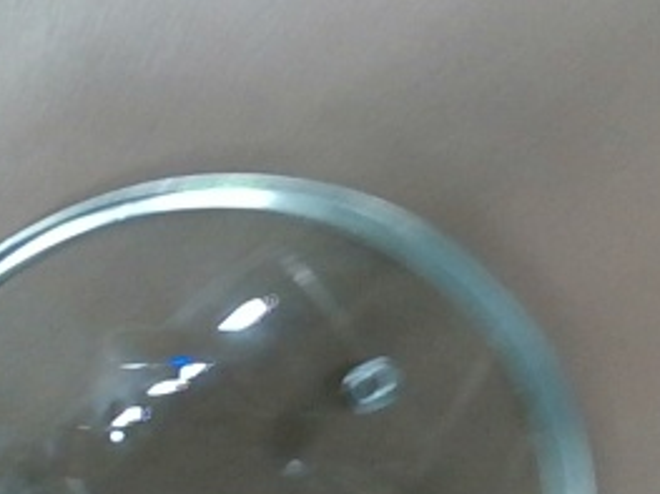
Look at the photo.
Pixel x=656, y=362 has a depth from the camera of 23.6 centimeters.
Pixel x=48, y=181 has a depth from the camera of 20.7 centimeters.
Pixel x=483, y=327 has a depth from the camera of 22.1 centimeters.
